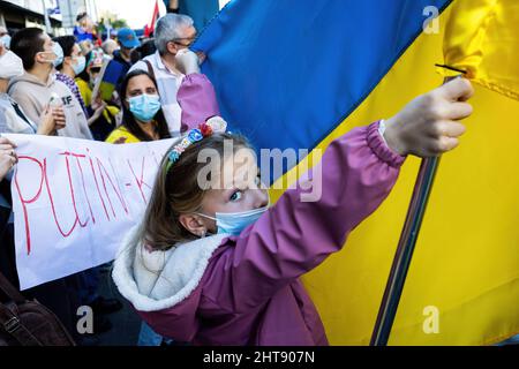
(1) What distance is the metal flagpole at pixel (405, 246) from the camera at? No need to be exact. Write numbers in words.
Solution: one hundred sixteen centimetres
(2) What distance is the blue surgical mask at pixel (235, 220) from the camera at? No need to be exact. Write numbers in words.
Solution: one hundred thirty-five centimetres
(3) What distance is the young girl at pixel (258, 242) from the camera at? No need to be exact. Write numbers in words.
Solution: one hundred fifteen centimetres
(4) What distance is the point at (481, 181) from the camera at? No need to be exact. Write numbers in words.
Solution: one hundred thirty-seven centimetres
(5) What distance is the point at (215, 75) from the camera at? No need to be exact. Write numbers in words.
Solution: one hundred ninety-one centimetres
